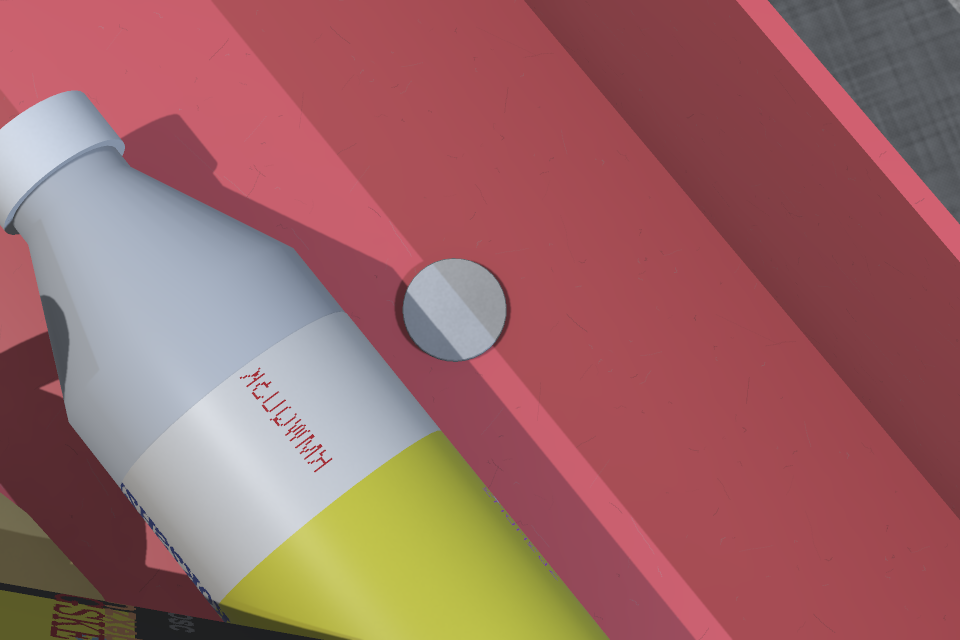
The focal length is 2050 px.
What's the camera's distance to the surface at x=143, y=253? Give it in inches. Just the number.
15.5
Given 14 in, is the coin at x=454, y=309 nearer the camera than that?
No
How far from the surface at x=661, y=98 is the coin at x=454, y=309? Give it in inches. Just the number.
2.6
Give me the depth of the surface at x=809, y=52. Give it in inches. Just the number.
13.1
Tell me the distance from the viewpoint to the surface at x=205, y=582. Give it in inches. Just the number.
15.5
